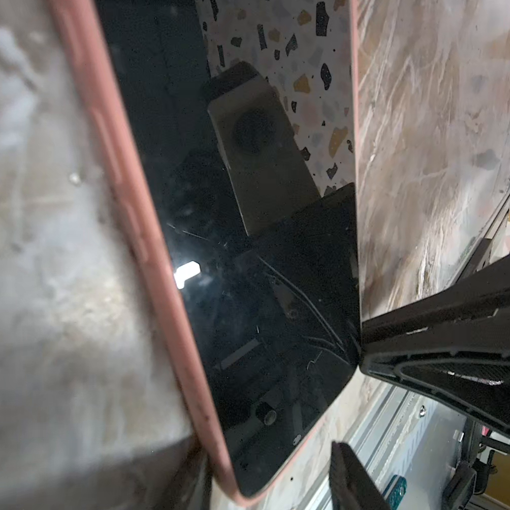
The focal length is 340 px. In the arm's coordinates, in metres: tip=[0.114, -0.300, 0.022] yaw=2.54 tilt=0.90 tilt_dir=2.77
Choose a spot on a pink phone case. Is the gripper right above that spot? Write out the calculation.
Pink phone case: at (126, 199)
Going straight down, the gripper lands at: (252, 460)
Offset right in the image ≈ -0.027 m
Offset up in the image ≈ 0.069 m
Image right, in the arm's axes = (cos(yaw), sin(yaw)) = (cos(2.54), sin(2.54)) = (-0.824, 0.566)
Image up, in the arm's axes = (-sin(yaw), cos(yaw)) = (-0.566, -0.824)
Move = offset right * image right + offset up * image up = -0.027 * (-0.824, 0.566) + 0.069 * (-0.566, -0.824) = (-0.017, -0.072) m
Goal = tip + move = (0.114, -0.300) + (-0.017, -0.072) = (0.097, -0.372) m
Distance to move = sqrt((-0.017)^2 + (-0.072)^2) = 0.074 m
Lined up (within 0.02 m)? 0.074 >= 0.02, so no
